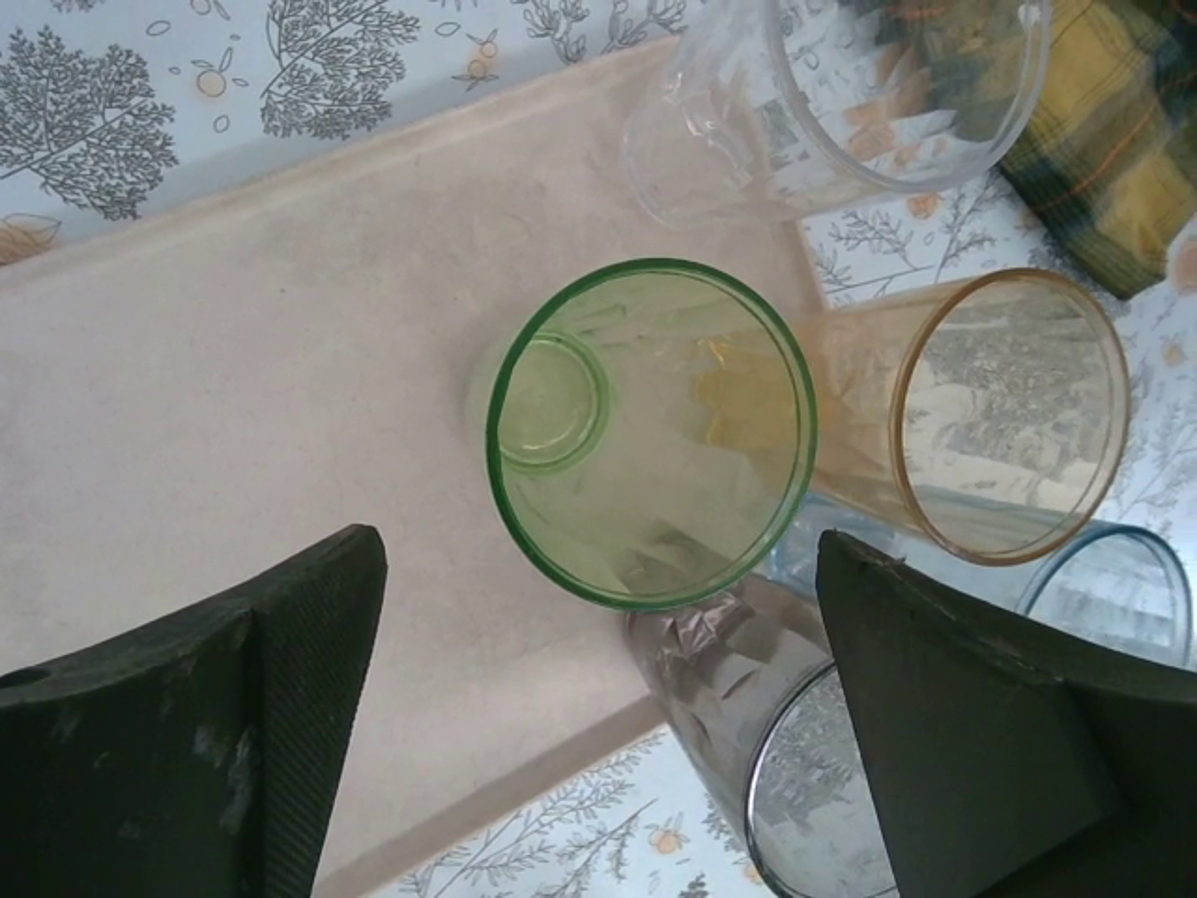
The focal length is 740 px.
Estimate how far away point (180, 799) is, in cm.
7.8
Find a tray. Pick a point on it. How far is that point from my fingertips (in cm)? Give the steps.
Where the fingertips would meet: at (597, 543), depth ~ 14.9 cm
Tray: at (227, 375), depth ~ 26.9 cm
Forward = object depth - fingertip depth = 26.9 - 14.9 = 12.0 cm
Right of the fingertips ~ -13.6 cm
Down from the fingertips ~ -4.7 cm
Straight-line distance = sqrt(forward**2 + right**2 + down**2) = sqrt(12.0**2 + (-13.6)**2 + (-4.7)**2) = 18.7 cm
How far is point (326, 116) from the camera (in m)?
0.27
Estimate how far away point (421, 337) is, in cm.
28.7
